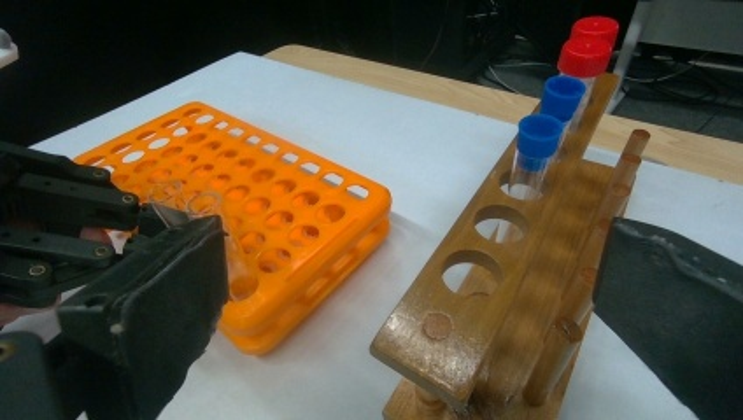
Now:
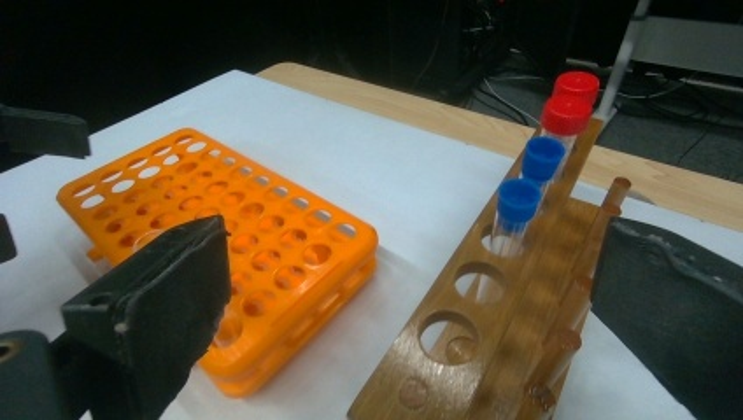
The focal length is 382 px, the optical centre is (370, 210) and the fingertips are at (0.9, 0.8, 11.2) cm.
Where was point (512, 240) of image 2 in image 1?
[531, 185]
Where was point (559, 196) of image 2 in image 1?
[577, 145]
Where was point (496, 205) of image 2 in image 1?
[515, 147]
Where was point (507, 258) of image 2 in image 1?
[527, 200]
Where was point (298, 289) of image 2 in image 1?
[312, 247]
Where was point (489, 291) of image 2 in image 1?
[509, 234]
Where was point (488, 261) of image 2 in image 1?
[507, 204]
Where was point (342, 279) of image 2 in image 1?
[355, 239]
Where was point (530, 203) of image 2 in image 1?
[551, 136]
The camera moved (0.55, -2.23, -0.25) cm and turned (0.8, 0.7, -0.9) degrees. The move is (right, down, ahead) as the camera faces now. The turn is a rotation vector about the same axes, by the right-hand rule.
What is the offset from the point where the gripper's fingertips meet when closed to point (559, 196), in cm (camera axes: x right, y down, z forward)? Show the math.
In image 1: (577, 145)
Lens distortion: small
Corrected for the turn = (577, 145) rotated by (-0.8, -0.7, 0.9) degrees = (571, 154)
Parallax in y = 154 − 196 = -42 px
Pixels from centre = 154 − 210 = -56 px
Depth = (focal length × move down − pixels from centre × move ahead) ÷ parallax = (382 × (-2.23) − (-56) × (-0.25)) ÷ (-42) = (-851.86 − 14) ÷ (-42) = -865.86 ÷ (-42) = 20.6 cm
Right of the camera = (x − centre x) × depth ÷ focal length = (559 − 370) × 20.6 ÷ 382 = 10.2 cm
Down from the camera = (y − centre y) × depth ÷ focal length = (196 − 210) × 20.6 ÷ 382 = -0.8 cm
From the fingertips = (right, down, depth) − fingertips = (10.2, -0.8, 20.6) − (0.9, 0.8, 11.2) = (9.3, -1.6, 9.4) cm
Between the fingers? no
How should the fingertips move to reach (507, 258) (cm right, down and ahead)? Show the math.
In image 1: (527, 200)
Lens distortion: small
Corrected for the turn = (527, 200) rotated by (-0.8, -0.7, 0.9) degrees = (522, 208)
Parallax in y = 208 − 258 = -50 px
Pixels from centre = 208 − 210 = -2 px
Depth = (focal length × move down − pixels from centre × move ahead) ÷ parallax = (382 × (-2.23) − (-2) × (-0.25)) ÷ (-50) = (-851.86 − 0.5) ÷ (-50) = -852.36 ÷ (-50) = 17.0 cm
Right of the camera = (x − centre x) × depth ÷ focal length = (507 − 370) × 17.0 ÷ 382 = 6.1 cm
Down from the camera = (y − centre y) × depth ÷ focal length = (258 − 210) × 17.0 ÷ 382 = 2.1 cm
From the fingertips = (right, down, depth) − fingertips = (6.1, 2.1, 17.0) − (0.9, 0.8, 11.2) = (5.2, 1.3, 5.8) cm
Between the fingers? no
